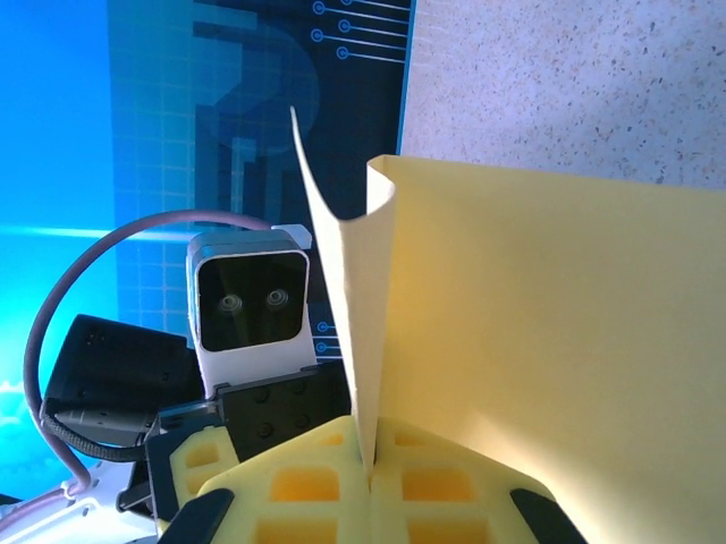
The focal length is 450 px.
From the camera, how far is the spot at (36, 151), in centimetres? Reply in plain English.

Relative to the camera, the spot at (36, 151) sits at a depth of 59 centimetres.

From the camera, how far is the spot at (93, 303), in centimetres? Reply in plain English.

Relative to the camera, the spot at (93, 303) sits at a depth of 64 centimetres.

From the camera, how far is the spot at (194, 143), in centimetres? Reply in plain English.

Relative to the camera, the spot at (194, 143) sits at a depth of 64 centimetres.

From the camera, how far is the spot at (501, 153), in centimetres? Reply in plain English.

Relative to the camera, the spot at (501, 153) sits at a depth of 38 centimetres.

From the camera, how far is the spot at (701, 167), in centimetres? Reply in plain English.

Relative to the camera, the spot at (701, 167) sits at a depth of 20 centimetres.

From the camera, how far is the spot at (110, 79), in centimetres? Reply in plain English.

Relative to the camera, the spot at (110, 79) sits at a depth of 59 centimetres.

